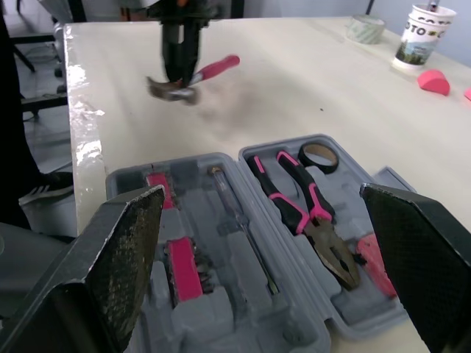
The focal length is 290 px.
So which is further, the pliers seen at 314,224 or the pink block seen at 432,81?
That would be the pink block.
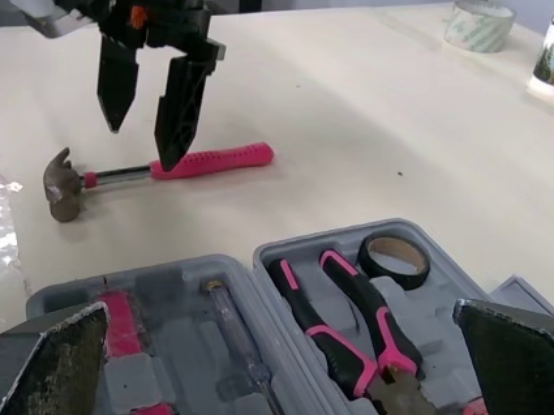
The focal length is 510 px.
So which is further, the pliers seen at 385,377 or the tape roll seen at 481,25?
That would be the tape roll.
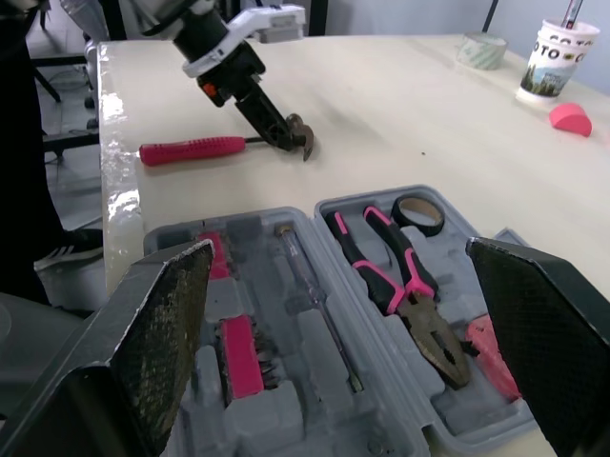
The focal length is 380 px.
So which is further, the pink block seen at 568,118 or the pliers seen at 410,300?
That would be the pink block.
